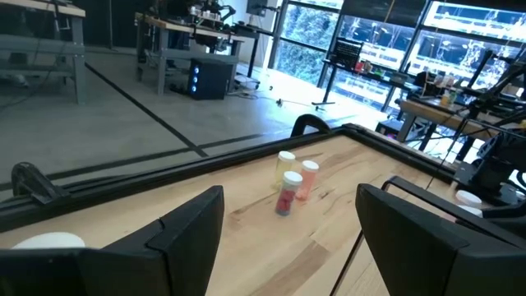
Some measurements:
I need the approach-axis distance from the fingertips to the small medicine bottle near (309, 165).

0.292 m

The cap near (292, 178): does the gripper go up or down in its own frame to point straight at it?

down

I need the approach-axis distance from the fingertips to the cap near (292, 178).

0.236 m

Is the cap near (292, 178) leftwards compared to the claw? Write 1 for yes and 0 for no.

0

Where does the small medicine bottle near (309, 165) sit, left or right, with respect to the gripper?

right

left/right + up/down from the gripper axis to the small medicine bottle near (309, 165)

right 0.058 m, down 0.112 m

